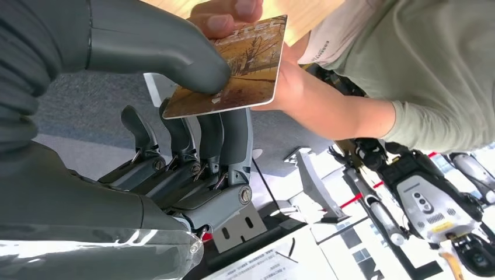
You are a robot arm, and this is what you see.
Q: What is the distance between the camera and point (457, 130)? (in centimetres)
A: about 37.4 centimeters
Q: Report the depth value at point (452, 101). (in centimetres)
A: about 37.2 centimeters
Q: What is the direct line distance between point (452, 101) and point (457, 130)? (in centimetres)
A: about 4.5 centimeters
